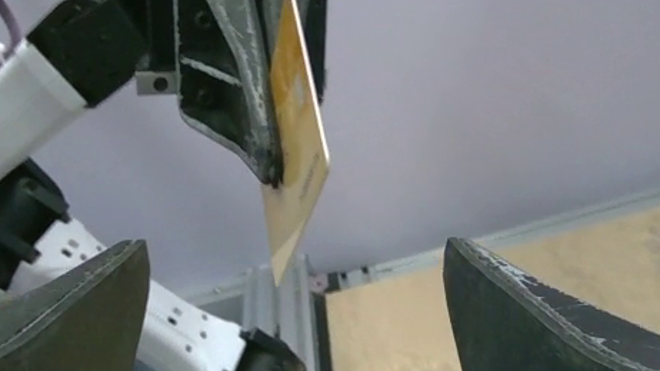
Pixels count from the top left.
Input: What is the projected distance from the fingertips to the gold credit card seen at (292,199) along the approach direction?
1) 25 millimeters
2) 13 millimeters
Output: 1) 25 millimeters
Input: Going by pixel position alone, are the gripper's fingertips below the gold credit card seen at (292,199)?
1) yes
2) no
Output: 1) yes
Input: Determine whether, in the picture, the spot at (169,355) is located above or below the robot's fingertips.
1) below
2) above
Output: 1) below
